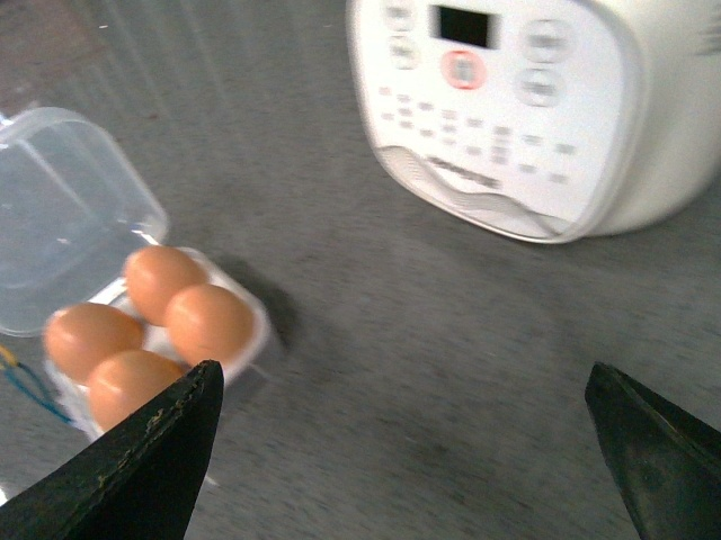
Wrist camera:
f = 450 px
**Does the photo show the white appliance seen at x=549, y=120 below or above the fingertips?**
above

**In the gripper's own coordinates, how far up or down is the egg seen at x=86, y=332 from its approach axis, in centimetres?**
down: 6.8

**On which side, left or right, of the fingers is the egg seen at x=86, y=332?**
left

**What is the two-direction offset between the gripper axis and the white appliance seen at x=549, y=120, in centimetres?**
right: 7.1 and up: 3.2

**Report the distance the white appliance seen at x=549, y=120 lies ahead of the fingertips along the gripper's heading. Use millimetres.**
121

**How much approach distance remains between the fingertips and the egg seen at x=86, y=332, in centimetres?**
10.5

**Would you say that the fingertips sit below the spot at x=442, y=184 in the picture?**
yes

